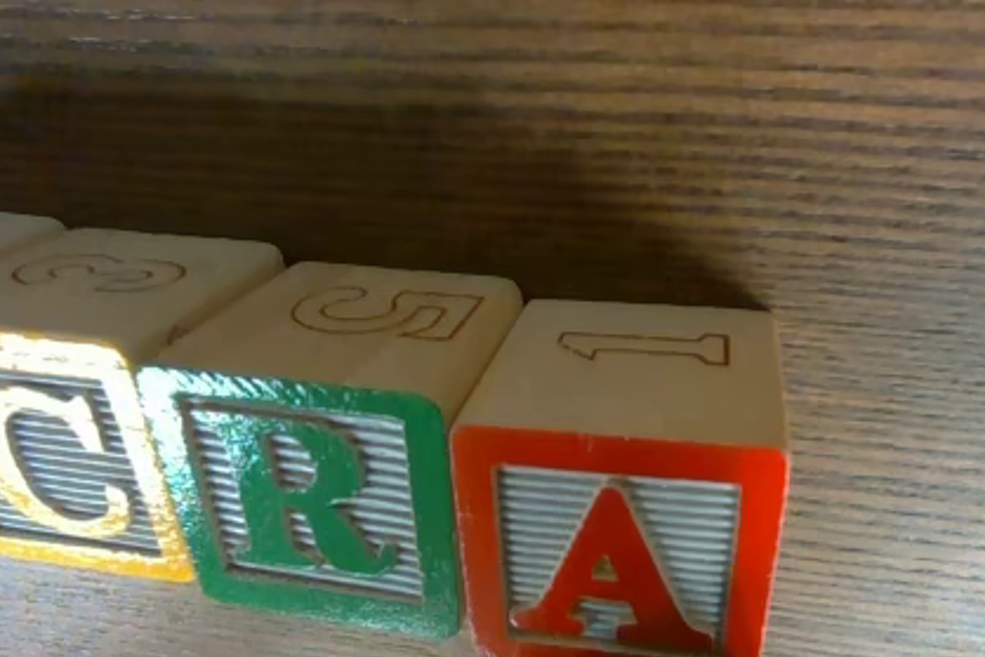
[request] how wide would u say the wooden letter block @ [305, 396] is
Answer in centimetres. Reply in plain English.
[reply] A gripper closing on the wooden letter block @ [305, 396] needs an opening of about 3 cm.
